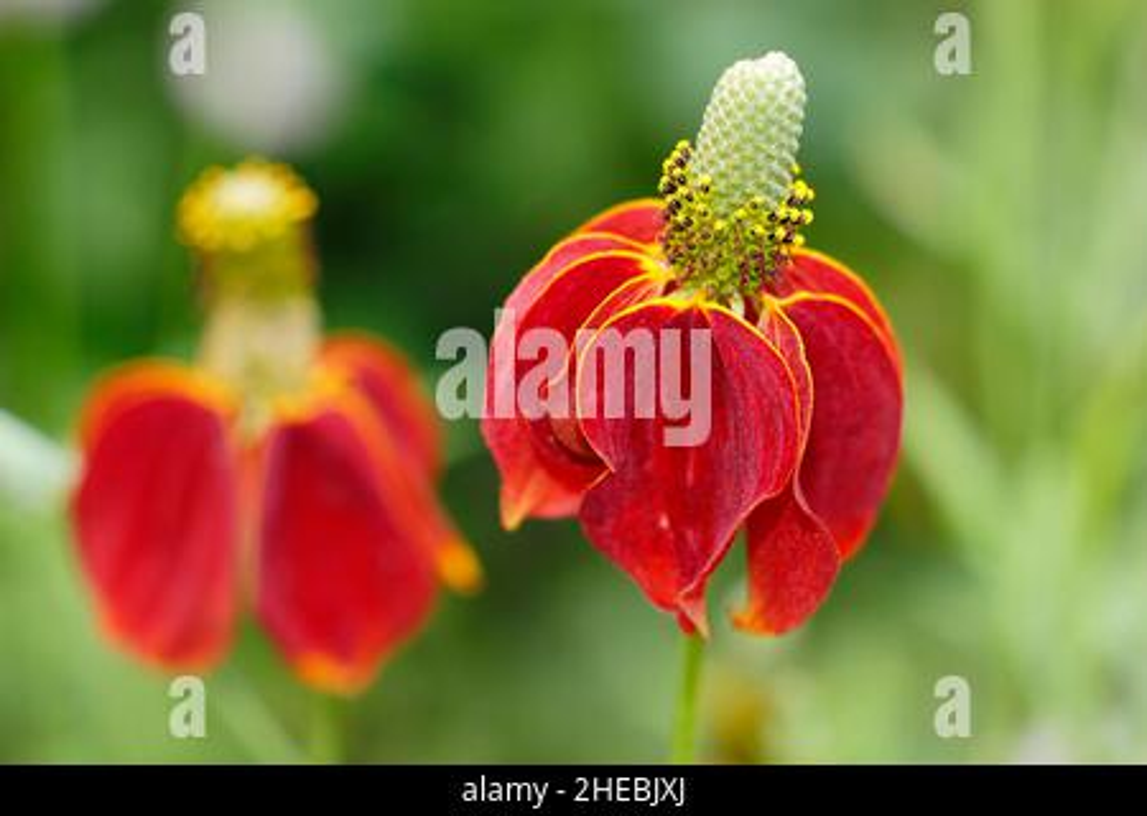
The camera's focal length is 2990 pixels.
Okay, the blurred red flower @ (266,467) versus the green stem @ (686,699): which one's closer to the camera? the green stem
How far does the camera sit from the drooping red petal @ (697,475)? 8.9 inches
I want the one farther from the camera, the spot at (138,582) or the coneflower bloom @ (758,396). the spot at (138,582)
What is the distance between the camera and the spot at (533,146)? 15.3 inches
